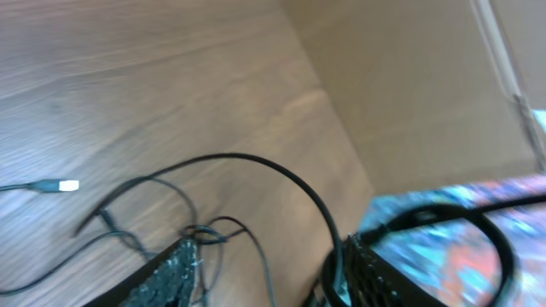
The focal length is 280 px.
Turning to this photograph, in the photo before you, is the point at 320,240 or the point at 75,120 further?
the point at 320,240

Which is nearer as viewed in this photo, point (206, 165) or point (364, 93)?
point (206, 165)

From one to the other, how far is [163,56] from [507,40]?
0.726 meters

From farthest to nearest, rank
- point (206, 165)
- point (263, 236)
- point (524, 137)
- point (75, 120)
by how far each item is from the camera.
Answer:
point (524, 137), point (263, 236), point (206, 165), point (75, 120)

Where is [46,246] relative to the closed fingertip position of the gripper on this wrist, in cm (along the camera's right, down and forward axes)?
(-27.3, 7.7, 23.5)

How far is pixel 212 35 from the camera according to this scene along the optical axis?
0.603 metres

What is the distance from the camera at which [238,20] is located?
67.7 centimetres

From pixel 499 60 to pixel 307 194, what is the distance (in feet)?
1.769

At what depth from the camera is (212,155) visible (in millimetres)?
531

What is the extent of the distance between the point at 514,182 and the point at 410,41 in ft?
1.572

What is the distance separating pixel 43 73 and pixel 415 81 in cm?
78.7

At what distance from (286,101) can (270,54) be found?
5.29 inches

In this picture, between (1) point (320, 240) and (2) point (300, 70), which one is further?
(2) point (300, 70)

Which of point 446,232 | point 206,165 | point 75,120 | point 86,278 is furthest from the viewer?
point 446,232

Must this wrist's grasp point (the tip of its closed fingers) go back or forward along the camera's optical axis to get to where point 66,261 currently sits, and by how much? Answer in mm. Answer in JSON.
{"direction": "forward", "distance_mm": 244}

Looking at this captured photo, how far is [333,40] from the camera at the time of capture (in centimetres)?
80.4

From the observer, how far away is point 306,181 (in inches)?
28.20

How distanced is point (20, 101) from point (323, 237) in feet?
2.100

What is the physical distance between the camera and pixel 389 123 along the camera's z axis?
83.2 centimetres

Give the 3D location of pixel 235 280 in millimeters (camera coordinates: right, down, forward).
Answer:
(-70, 229, 501)

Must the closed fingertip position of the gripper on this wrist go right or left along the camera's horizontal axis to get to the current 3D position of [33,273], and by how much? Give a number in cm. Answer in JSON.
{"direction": "left", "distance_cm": 27.6}

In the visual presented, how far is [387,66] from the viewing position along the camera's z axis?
2.493 ft

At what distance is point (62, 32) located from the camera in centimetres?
39.7

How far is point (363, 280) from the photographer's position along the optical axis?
7.6 centimetres

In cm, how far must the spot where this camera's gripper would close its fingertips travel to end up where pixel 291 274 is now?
55.6

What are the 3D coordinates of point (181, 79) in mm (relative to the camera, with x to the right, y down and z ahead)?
(-174, -140, 521)

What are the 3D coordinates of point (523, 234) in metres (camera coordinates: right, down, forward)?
(0.728, 0.234, 0.802)
